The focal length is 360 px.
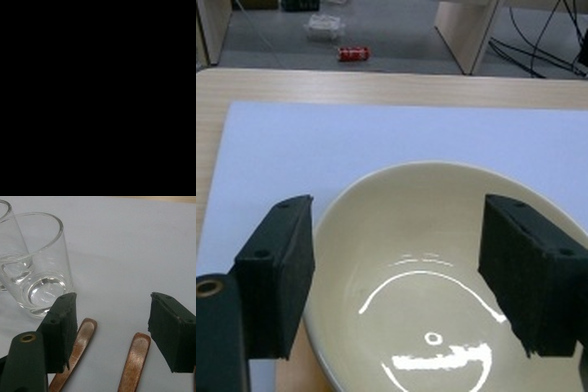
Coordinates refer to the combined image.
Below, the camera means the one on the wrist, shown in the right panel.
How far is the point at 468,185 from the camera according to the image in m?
0.172

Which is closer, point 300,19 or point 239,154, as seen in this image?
point 239,154

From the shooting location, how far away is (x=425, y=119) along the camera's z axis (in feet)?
1.003

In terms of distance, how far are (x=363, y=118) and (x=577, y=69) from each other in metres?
2.032

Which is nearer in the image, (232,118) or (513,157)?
(232,118)

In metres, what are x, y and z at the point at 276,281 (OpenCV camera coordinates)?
(-0.023, 0.017, 0.069)

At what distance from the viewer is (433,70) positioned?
1762 millimetres

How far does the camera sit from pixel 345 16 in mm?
2022

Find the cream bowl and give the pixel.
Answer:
(433,286)

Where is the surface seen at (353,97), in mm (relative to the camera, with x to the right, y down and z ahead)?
(-38, -98, 349)

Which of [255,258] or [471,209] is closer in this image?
[255,258]

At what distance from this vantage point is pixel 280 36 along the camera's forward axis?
174.1 cm

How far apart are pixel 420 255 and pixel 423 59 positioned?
1800 mm

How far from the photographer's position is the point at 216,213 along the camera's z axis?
20.9 centimetres

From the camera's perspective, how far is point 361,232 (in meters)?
0.160

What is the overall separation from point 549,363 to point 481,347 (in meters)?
0.032

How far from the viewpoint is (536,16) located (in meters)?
2.230

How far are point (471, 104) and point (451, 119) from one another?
77 mm
